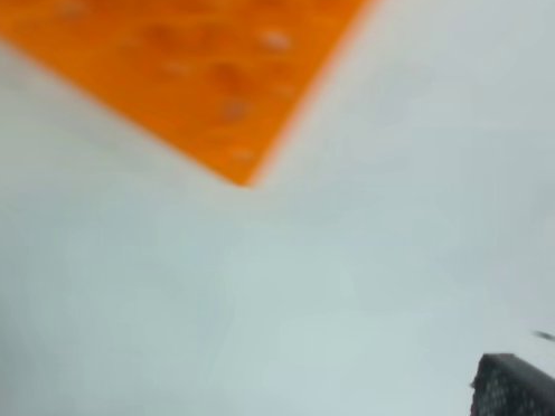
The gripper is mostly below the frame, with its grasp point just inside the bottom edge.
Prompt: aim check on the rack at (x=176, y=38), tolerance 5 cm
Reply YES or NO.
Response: YES

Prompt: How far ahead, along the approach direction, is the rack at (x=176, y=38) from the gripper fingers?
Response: Approximately 23.4 cm.

